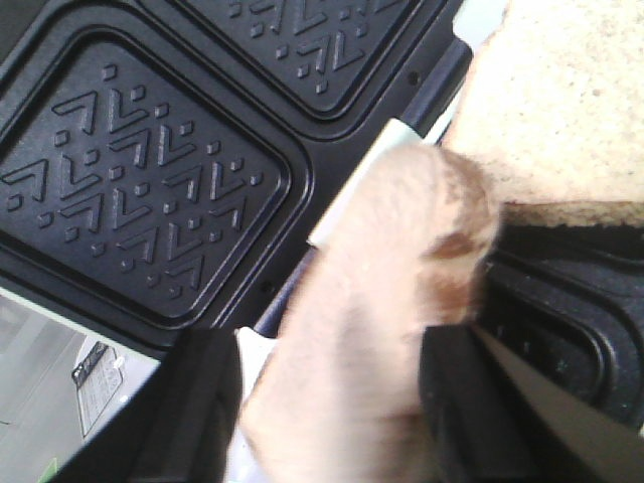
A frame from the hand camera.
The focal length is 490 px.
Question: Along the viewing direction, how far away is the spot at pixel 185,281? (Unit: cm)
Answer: 23.5 centimeters.

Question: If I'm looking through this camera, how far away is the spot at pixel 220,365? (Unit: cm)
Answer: 9.9 centimeters.

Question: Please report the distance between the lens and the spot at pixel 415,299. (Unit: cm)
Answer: 14.0 centimeters.

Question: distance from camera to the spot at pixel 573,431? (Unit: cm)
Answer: 7.4 centimeters.

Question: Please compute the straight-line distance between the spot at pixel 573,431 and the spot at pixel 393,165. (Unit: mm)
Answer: 107 millimeters.

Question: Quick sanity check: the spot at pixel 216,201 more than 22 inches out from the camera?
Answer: No.

